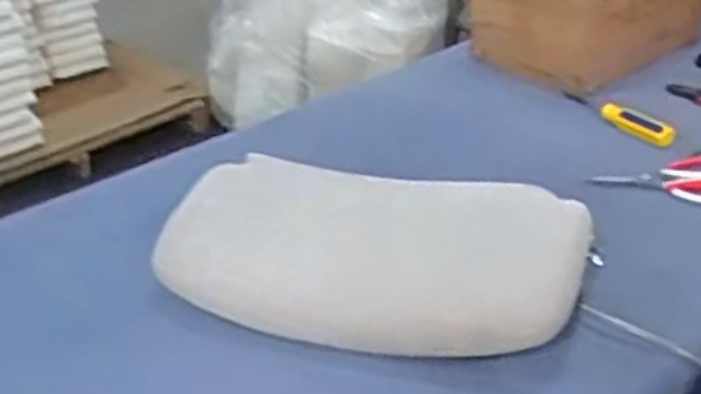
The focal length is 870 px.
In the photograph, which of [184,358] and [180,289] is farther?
[180,289]

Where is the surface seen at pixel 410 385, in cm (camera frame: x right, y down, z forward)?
(5.5, 17.3, 78.7)

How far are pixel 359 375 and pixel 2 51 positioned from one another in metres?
2.230

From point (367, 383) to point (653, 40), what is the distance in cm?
78.8

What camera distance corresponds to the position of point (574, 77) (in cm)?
126.7

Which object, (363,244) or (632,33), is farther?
(632,33)

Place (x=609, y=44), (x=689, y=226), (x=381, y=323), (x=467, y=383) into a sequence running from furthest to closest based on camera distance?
(x=609, y=44), (x=689, y=226), (x=381, y=323), (x=467, y=383)

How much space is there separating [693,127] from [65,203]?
0.830 metres

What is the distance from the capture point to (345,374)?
807 mm

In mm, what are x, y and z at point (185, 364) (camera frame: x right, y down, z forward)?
(-160, 164, 844)

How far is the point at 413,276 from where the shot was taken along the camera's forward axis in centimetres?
88.3

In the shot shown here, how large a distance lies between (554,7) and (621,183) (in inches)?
11.65

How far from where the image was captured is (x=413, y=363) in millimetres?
813

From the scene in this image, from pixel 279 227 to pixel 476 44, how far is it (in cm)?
55.5

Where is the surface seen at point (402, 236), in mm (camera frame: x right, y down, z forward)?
(54, 41, 897)

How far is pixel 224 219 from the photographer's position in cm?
92.5

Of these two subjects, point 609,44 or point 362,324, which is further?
point 609,44

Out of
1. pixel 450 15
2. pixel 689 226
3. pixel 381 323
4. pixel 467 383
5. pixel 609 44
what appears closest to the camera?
pixel 467 383

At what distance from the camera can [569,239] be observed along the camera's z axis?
0.865 m

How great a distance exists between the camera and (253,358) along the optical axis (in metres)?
0.842

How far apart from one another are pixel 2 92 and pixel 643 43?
2110mm

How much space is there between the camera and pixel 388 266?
886 millimetres

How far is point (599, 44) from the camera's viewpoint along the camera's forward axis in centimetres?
124.8
